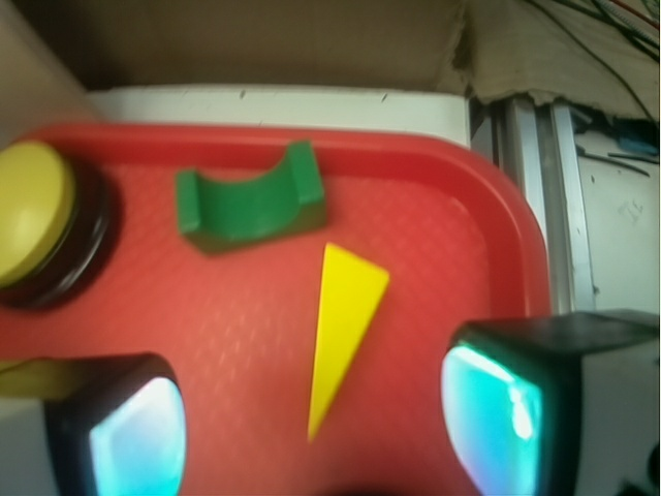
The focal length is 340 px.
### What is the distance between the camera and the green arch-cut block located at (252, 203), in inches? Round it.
Roughly 6 in.

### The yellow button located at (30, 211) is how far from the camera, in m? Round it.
0.15 m, roughly.

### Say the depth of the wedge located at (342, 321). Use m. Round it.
Roughly 0.12 m from the viewpoint.

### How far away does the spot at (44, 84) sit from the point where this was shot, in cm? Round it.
That's 16 cm.

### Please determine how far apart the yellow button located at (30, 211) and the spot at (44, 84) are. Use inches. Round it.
That's roughly 3 in.

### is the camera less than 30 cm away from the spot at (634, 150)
yes

